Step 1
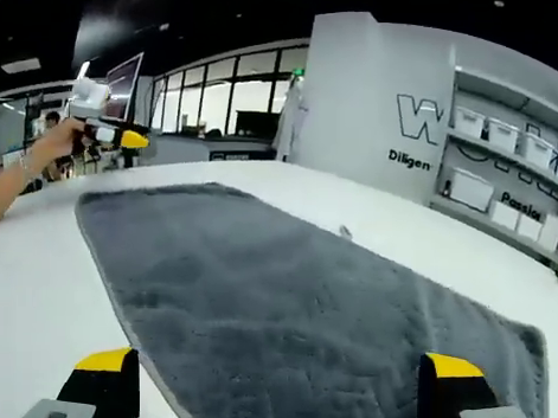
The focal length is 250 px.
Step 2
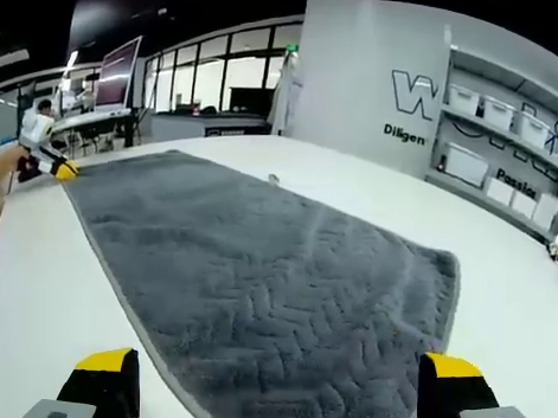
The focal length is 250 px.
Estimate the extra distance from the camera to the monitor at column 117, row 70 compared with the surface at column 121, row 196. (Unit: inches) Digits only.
10.9
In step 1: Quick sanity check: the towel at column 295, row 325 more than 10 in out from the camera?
No
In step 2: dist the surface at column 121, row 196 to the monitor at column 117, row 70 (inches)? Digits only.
23.9
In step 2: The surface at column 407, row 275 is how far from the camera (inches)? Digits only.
9.7
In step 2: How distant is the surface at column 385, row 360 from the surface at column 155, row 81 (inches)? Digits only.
295.0
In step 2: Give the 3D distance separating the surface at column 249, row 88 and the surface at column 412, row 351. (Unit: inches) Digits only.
161.9
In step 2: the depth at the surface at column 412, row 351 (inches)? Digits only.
5.9
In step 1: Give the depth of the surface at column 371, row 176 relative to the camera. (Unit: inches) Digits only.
103.4
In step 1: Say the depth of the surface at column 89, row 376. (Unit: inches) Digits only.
2.3
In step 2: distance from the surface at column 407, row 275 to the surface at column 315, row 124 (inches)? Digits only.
111.0
